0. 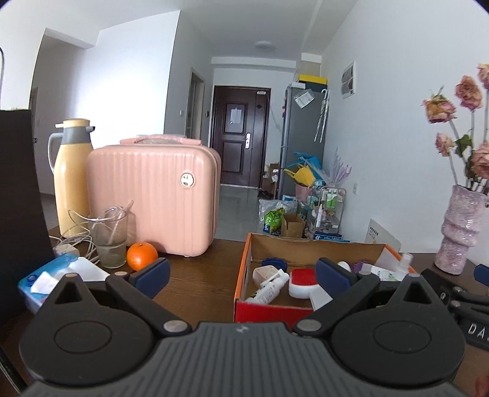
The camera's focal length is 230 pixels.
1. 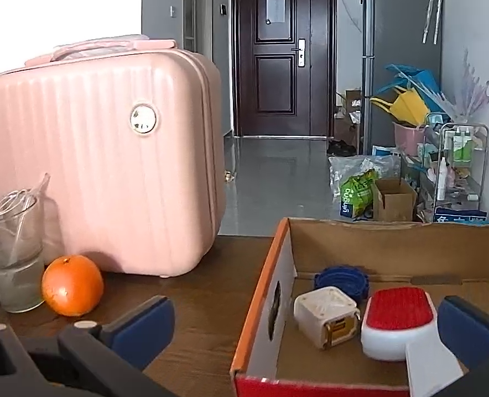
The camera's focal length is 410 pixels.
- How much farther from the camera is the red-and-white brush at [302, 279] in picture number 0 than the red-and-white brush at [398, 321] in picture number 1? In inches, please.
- 3.9 inches.
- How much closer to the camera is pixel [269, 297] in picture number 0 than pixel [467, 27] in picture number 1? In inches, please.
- 63.3 inches.
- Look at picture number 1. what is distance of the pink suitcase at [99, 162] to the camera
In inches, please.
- 15.3 inches.
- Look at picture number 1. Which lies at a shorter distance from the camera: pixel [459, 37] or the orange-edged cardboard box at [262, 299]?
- The orange-edged cardboard box at [262, 299].
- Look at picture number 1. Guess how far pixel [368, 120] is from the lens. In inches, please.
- 111.2 inches.
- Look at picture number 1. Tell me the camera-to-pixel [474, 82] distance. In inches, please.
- 74.1 inches.
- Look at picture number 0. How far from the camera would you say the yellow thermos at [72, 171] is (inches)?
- 17.2 inches.
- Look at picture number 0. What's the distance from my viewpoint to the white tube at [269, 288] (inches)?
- 13.6 inches.
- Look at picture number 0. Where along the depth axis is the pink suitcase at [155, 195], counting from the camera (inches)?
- 16.9 inches.
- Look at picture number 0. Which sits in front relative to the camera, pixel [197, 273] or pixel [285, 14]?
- Pixel [197, 273].
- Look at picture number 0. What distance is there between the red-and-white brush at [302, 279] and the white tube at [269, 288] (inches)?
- 2.2 inches.
